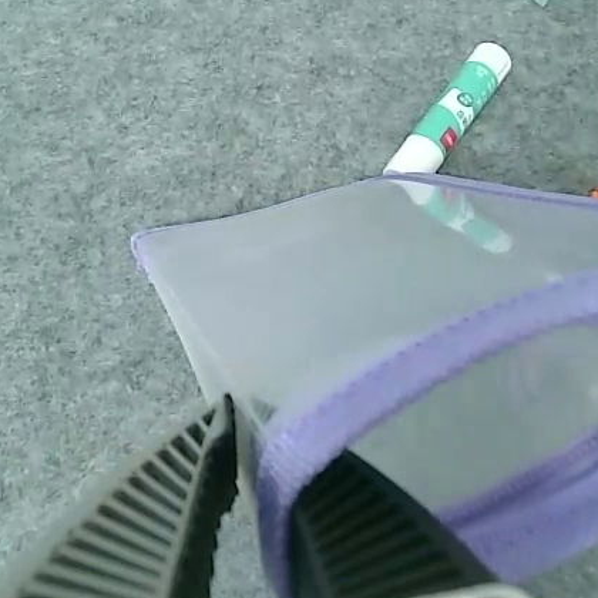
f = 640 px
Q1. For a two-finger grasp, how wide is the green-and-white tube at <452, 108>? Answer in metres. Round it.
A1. About 0.02 metres.

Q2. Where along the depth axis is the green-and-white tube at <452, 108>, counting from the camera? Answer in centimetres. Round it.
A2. About 29 centimetres.

